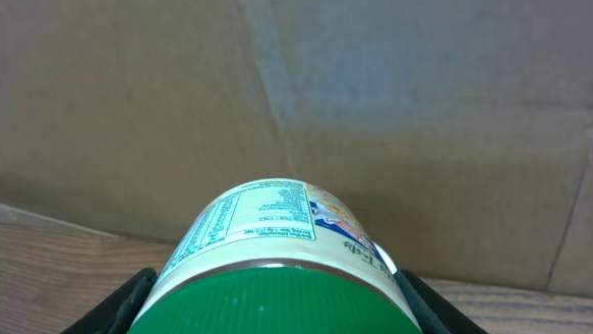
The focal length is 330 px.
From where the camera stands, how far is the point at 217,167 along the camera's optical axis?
24.4cm

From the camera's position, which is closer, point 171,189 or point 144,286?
point 144,286

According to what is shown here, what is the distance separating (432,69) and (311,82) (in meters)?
0.06

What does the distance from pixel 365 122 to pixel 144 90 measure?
0.15 meters

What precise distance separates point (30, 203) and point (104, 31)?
43.8 centimetres

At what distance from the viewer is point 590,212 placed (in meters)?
0.17

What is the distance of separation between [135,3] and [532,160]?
8.57 inches

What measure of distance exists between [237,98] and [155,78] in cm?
5.9

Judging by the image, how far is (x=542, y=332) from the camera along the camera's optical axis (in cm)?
18.8

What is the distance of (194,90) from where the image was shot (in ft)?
0.66

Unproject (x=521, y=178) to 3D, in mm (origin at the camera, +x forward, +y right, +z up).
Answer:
(170, 114, -6)

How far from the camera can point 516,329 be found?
0.19m

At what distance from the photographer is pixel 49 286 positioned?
1.009 feet

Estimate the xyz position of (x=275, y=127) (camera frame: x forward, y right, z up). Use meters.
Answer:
(0.199, -0.013, 0.024)

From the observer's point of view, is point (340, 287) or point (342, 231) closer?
point (340, 287)

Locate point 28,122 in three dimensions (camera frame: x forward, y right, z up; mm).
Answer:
(314, -265, 44)

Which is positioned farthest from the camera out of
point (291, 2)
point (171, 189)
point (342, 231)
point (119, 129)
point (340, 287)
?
point (171, 189)

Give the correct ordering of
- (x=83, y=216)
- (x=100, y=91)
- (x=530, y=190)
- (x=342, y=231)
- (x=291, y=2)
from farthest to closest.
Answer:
(x=83, y=216)
(x=100, y=91)
(x=530, y=190)
(x=291, y=2)
(x=342, y=231)

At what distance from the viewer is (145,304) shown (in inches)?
2.69

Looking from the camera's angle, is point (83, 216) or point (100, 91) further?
point (83, 216)

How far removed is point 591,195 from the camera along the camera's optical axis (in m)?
0.16

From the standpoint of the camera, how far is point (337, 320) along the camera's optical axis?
0.06m

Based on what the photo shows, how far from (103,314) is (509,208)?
196mm
